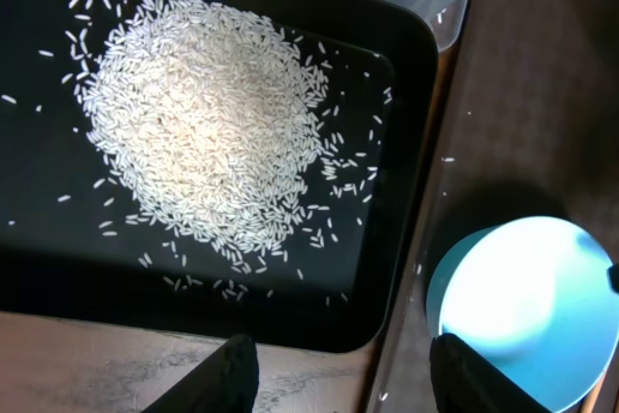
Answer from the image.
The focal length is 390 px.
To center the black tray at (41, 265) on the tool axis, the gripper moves 16.5 cm left and 4.6 cm down.
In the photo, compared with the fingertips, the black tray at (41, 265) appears higher.
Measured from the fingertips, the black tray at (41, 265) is 20.3 cm away.
